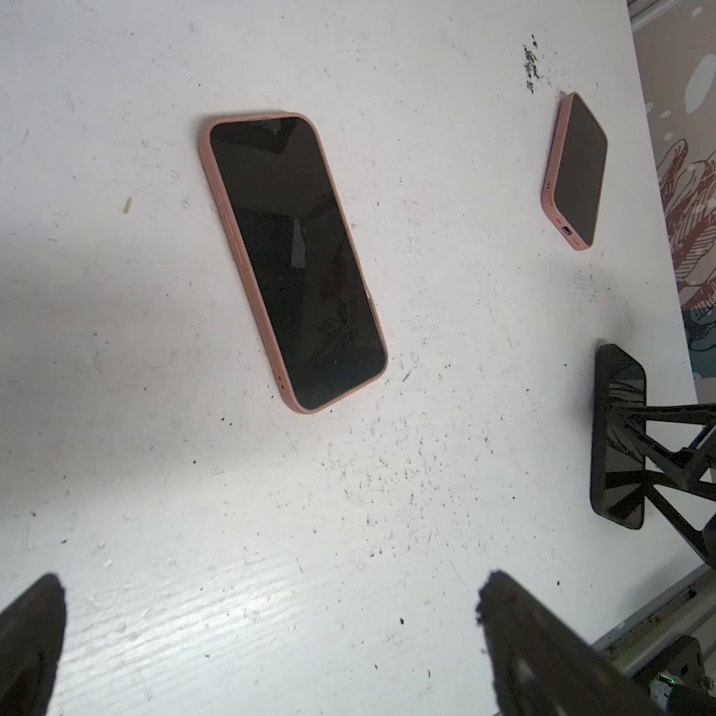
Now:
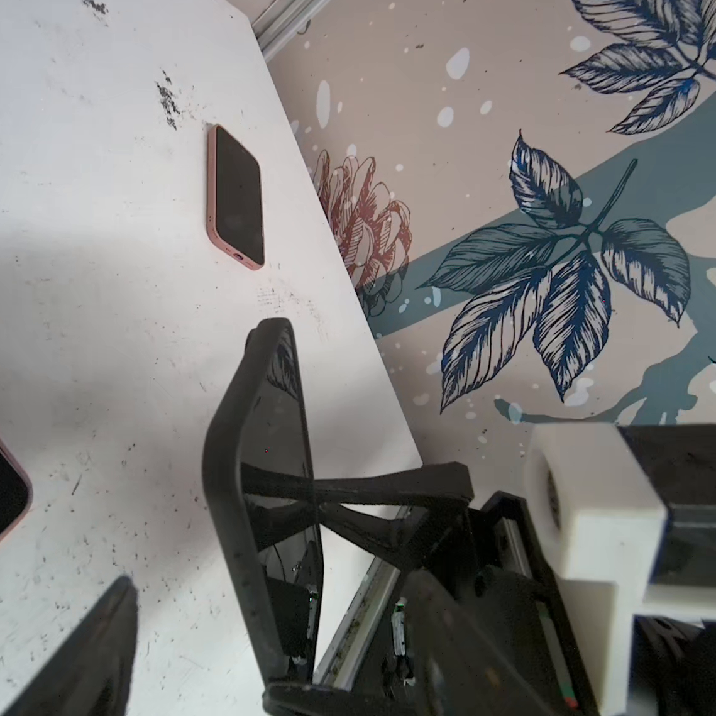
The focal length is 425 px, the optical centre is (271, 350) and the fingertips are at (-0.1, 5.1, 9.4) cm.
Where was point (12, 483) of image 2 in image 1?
[377, 346]
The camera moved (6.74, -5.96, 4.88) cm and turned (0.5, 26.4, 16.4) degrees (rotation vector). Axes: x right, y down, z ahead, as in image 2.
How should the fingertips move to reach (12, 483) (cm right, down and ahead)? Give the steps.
In image 1: (377, 346)
Lens distortion: small
Without the rotation = (377, 346) rotated by (-0.5, -26.4, -16.4) degrees = (175, 348)
Parallax in x = 175 - 12 = 163 px
Pixels from centre = 175 - 271 = -96 px
Depth = (focal length · move right - pixels from centre · move ahead) / parallax = (425 · 6.74 - (-96) · 4.88) / 163 = (2864.5 - (-468.48)) / 163 = 3332.98 / 163 = 20.4 cm
Right of the camera ≈ -12.4 cm
Down from the camera ≈ 5.9 cm
From the fingertips = (right, down, depth) - fingertips = (-12.4, 5.9, 20.4) - (-0.1, 5.1, 9.4) = (-12.3, 0.8, 11.0) cm
Between the fingers? no
